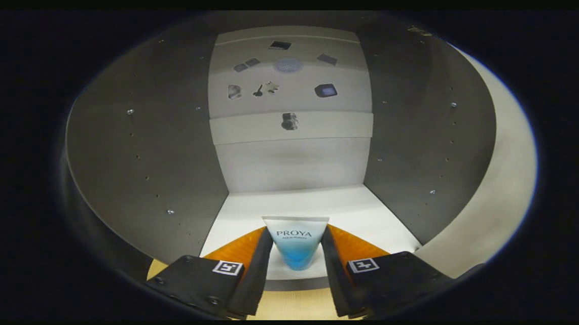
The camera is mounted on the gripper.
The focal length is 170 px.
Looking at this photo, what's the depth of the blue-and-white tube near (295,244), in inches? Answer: roughly 5.3 in
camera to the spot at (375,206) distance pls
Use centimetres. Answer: roughly 33.4 cm
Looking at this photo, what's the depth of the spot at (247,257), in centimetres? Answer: roughly 8.5 cm
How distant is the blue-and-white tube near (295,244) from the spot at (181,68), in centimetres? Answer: roughly 34.3 cm
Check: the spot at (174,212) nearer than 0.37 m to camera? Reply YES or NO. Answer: YES
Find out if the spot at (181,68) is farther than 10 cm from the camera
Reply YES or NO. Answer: YES
